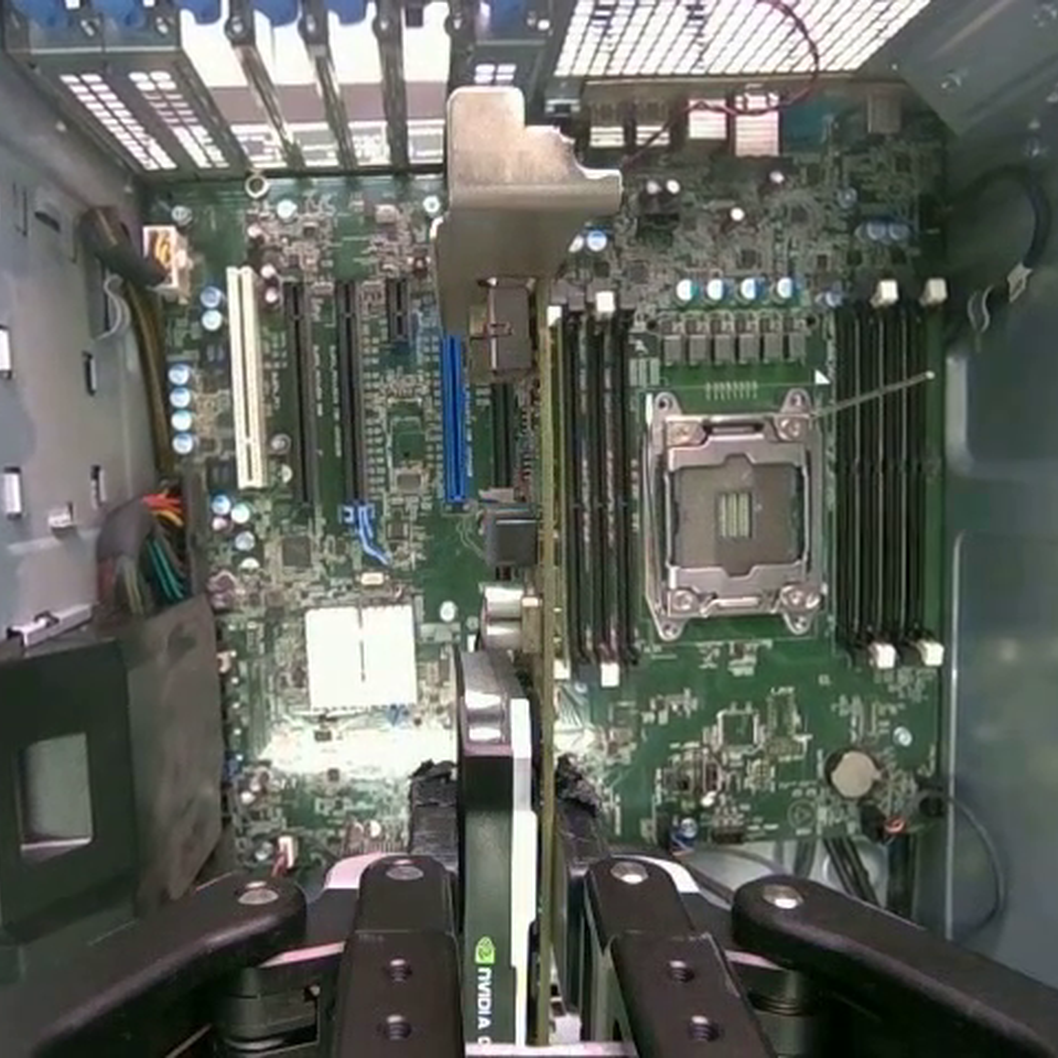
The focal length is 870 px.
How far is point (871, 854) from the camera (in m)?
0.394
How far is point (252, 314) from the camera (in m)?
0.342
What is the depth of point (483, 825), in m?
0.132
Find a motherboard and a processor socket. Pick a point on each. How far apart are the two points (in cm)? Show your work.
Motherboard: pixel (748, 320), depth ≈ 35.7 cm
Processor socket: pixel (732, 483), depth ≈ 36.1 cm
Difference in the image plane ≈ 6.7 cm
Depth difference = 36.1 − 35.7 = 0.4 cm
Distance = √(difference in the image plane² + depth difference²) = √(6.7² + 0.4²) = 6.7 cm
